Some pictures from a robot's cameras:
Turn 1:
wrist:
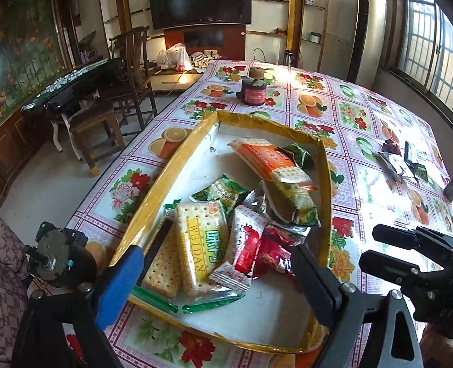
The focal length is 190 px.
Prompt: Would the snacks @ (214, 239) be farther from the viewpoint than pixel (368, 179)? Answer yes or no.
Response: No

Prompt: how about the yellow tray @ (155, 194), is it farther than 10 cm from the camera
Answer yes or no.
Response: Yes

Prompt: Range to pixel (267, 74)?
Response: 50.7 cm

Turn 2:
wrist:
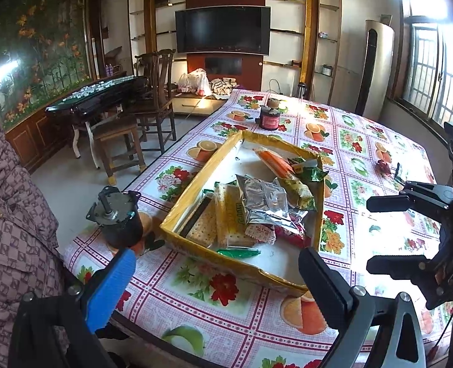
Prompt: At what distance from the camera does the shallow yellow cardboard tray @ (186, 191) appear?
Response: 25.6 cm

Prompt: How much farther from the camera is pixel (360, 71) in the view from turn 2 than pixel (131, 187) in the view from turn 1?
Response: 135.3 cm

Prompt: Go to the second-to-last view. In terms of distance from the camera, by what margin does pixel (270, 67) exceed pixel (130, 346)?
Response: 40.7 cm

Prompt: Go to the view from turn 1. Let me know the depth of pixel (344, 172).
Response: 28.3 cm

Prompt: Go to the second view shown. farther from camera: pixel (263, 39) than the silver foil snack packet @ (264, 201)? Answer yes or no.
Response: Yes

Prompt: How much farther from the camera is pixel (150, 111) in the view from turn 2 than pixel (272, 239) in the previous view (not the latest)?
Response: 126.9 cm

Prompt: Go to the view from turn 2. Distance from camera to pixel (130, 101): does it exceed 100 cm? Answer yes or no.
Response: Yes

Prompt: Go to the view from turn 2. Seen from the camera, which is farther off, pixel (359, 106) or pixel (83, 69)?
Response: Pixel (83, 69)

